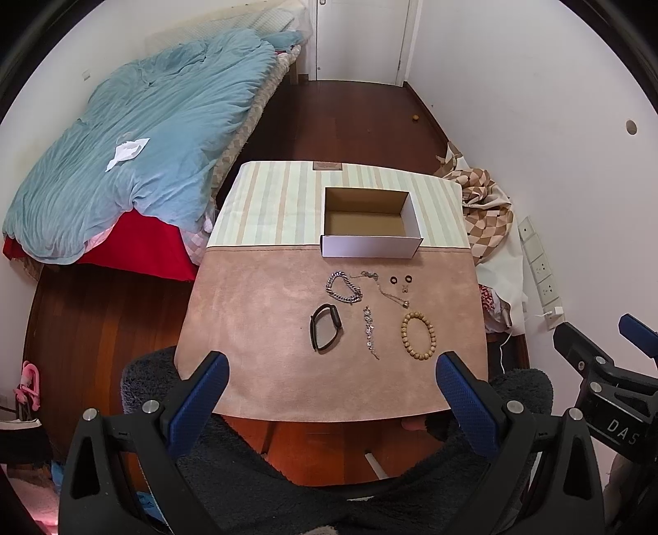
Input: Depth estimate for the table seen at column 255, row 329, please. Measure in inches. Reply in plain English.
Output: Roughly 16.2in.
Input: What margin of depth does the spot at pixel column 401, row 81 have over the spot at pixel column 423, row 361, in inches? Reply in plain English.
Output: 58.4in.
Input: Let me know the depth of the spot at pixel column 527, row 198. Measure in inches. Reply in plain English.
Output: The depth is 29.3in.
Input: What depth does the camera see the blue duvet seen at column 135, row 156 at, in inches? Reply in plain English.
Output: It's about 15.6in away.
Input: The spot at pixel column 278, row 212 is how far from the camera, in inches? Reply in plain English.
Output: About 20.8in.
Input: What's the spatial distance between the table seen at column 255, row 329 and the blue duvet seen at column 135, row 156, in inches? Reply in plain English.
Output: 19.0in or so.
Input: Estimate the distance from the camera to the spot at pixel column 320, row 110. Measure in inches. Reply in plain English.
Output: Depth: 62.4in.
